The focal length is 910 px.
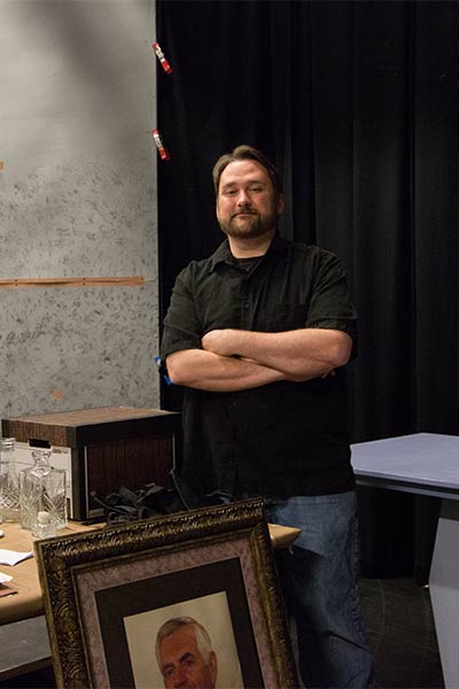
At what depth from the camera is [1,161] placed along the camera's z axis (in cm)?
345

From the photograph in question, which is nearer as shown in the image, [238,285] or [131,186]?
[238,285]

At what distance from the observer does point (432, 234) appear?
398 cm

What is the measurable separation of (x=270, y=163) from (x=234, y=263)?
277mm

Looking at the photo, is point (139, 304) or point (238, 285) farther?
point (139, 304)

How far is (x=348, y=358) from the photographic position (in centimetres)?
230

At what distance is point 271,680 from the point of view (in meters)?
1.49

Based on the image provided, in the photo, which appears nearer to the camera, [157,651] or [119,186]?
[157,651]

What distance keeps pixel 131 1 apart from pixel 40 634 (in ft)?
8.35

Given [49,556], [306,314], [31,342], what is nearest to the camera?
[49,556]

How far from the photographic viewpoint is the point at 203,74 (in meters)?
4.47

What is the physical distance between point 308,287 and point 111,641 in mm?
1170

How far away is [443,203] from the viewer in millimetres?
3949

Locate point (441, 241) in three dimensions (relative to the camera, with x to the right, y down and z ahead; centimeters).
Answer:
(92, -45, 398)

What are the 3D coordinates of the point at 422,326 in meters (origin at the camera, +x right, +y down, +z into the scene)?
(0.85, -0.08, 4.00)

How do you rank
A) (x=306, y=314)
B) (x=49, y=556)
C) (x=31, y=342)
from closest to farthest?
(x=49, y=556), (x=306, y=314), (x=31, y=342)

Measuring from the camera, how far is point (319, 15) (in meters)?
4.25

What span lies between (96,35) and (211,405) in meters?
2.04

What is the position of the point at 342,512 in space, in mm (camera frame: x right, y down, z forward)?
(281, 418, 2264)

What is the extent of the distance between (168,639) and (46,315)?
2.34 m

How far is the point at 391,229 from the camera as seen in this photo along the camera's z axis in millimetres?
4094

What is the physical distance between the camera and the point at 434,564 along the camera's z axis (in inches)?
111

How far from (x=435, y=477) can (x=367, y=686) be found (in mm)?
625
